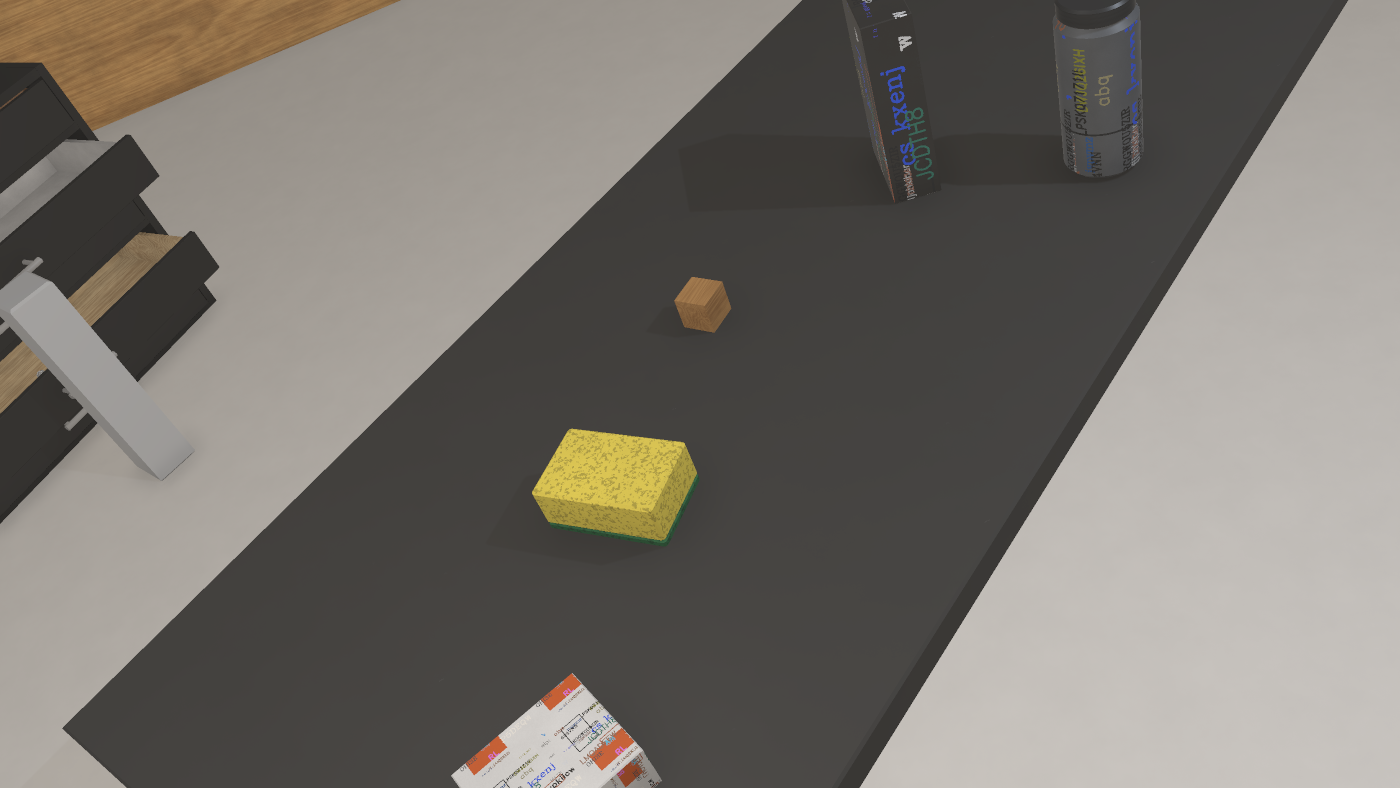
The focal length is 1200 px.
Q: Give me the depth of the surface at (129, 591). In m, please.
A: 1.864 metres
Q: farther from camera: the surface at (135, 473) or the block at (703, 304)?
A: the surface at (135, 473)
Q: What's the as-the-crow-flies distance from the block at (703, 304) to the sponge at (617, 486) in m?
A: 0.194 metres
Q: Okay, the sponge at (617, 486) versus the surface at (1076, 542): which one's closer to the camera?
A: the sponge at (617, 486)
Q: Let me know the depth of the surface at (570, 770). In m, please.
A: 0.672 metres
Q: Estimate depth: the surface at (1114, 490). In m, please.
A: 1.491 metres
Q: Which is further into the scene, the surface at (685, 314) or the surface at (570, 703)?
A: the surface at (685, 314)
